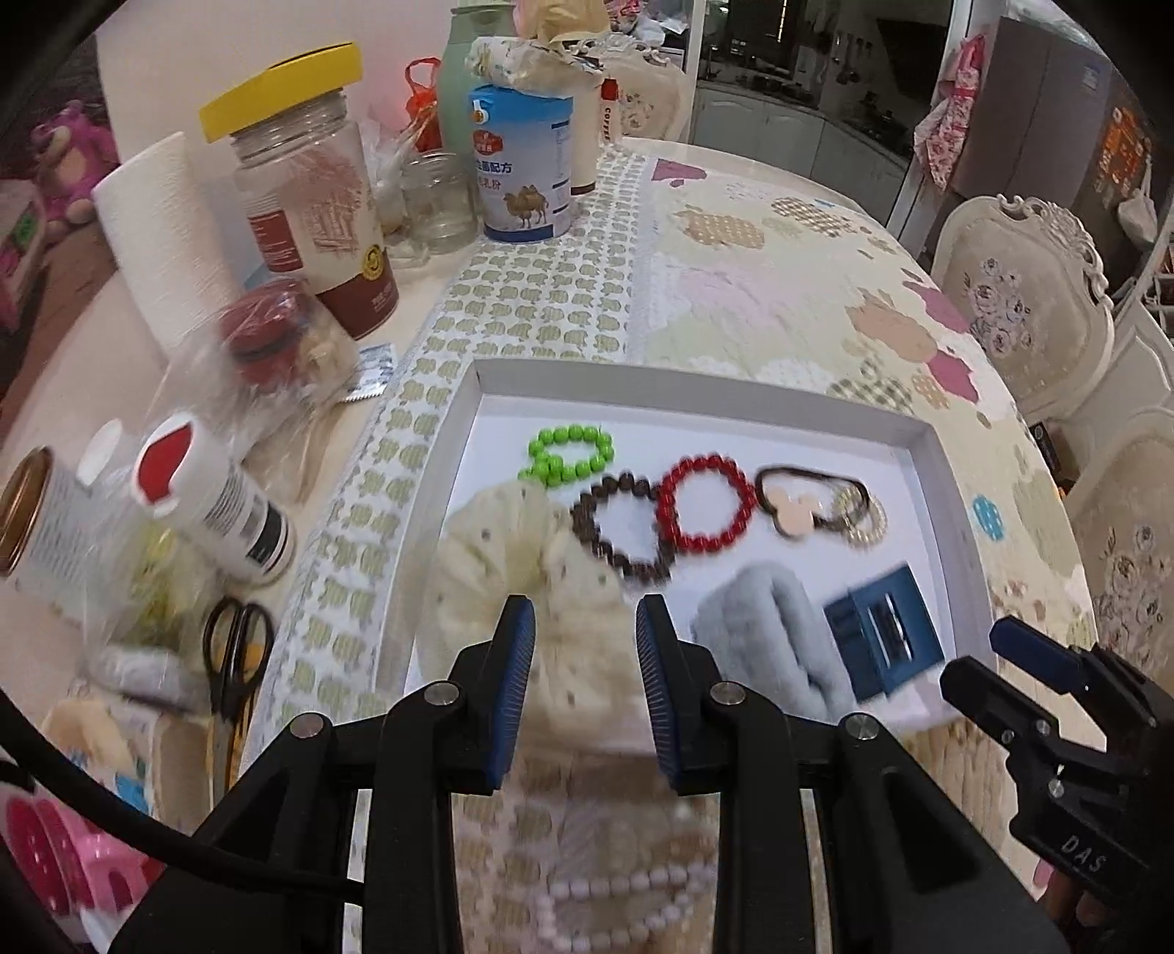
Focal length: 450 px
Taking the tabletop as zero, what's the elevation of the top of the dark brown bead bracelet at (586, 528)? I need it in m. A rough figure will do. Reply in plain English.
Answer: It reaches 0.03 meters.
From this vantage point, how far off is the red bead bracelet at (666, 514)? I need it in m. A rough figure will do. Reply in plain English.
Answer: 0.23 meters, roughly.
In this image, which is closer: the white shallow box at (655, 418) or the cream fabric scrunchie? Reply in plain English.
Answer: The cream fabric scrunchie.
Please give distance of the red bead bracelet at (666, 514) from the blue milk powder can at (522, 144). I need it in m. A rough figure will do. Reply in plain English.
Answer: Straight line: 0.36 meters.
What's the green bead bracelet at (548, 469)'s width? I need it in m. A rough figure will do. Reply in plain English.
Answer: Somewhere near 0.05 meters.
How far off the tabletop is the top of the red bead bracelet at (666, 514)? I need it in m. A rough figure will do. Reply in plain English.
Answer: Its top is 0.02 meters up.
